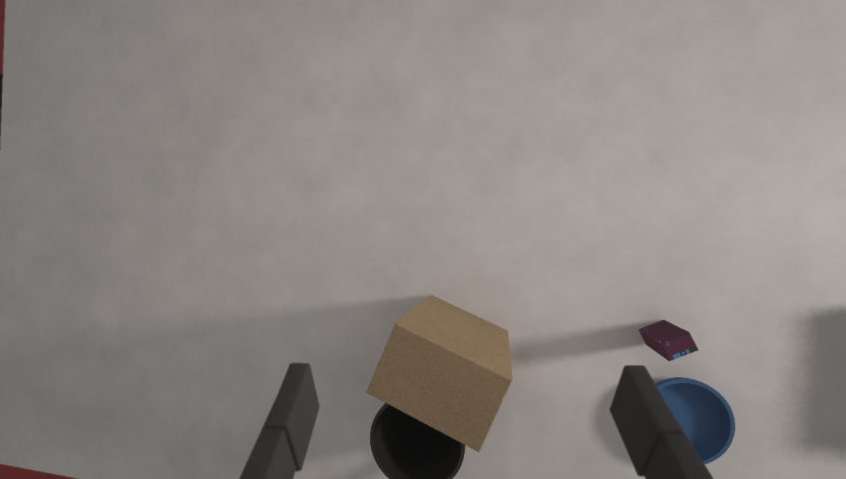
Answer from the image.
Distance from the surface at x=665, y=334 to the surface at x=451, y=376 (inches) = 7.9 inches
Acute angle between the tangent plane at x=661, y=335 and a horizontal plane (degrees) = 90°
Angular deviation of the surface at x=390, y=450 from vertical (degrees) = 2°
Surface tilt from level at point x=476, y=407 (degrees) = 0°
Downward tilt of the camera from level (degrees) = 79°
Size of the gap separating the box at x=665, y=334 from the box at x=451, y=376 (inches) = 4.8 inches
